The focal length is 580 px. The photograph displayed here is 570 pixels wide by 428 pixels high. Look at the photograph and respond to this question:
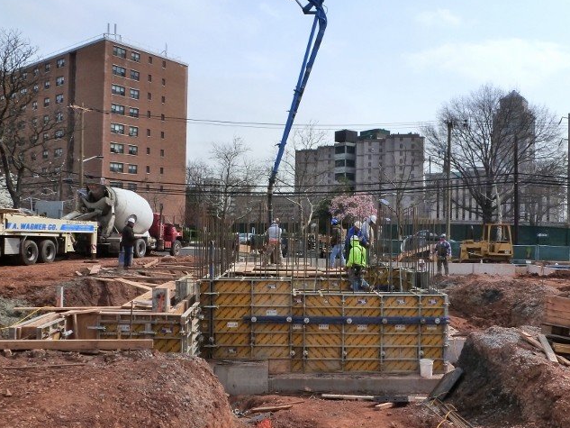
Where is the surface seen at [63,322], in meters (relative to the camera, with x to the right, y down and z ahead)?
(-3.34, 1.63, 8.84)

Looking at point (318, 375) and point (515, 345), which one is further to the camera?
point (318, 375)

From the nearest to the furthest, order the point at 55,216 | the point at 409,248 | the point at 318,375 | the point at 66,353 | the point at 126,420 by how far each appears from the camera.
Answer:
the point at 126,420 < the point at 66,353 < the point at 318,375 < the point at 409,248 < the point at 55,216

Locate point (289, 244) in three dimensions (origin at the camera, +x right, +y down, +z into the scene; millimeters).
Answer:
(106, 702, 13235)

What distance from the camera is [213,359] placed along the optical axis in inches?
428

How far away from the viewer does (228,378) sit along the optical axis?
35.1 ft

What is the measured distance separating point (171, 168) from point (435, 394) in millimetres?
65163

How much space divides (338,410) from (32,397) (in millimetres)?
5291

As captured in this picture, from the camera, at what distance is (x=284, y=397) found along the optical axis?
10067 mm

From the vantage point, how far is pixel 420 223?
14.7 metres

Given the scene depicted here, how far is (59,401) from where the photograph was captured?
17.2 ft

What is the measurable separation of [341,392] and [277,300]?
6.74 feet

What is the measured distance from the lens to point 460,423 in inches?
317

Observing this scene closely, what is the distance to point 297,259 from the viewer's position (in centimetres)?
1440

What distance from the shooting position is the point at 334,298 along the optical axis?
10.9m

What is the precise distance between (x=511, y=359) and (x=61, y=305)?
748 centimetres

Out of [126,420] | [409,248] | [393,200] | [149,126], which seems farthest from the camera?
[149,126]

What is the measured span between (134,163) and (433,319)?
199 ft

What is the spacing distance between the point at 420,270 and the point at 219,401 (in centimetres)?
775

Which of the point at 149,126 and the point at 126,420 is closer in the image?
the point at 126,420

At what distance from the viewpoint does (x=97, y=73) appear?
65.4 meters

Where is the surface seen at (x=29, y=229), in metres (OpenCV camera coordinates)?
(-8.89, 0.53, 20.42)
